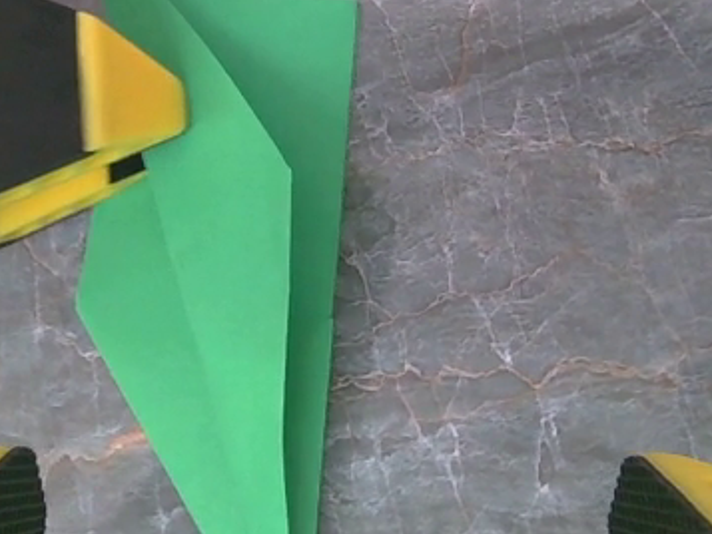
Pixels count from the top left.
- fingers to the green sheet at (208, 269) forward along the tool axis: 5 inches
- the green sheet horizontal side vs hand: Left
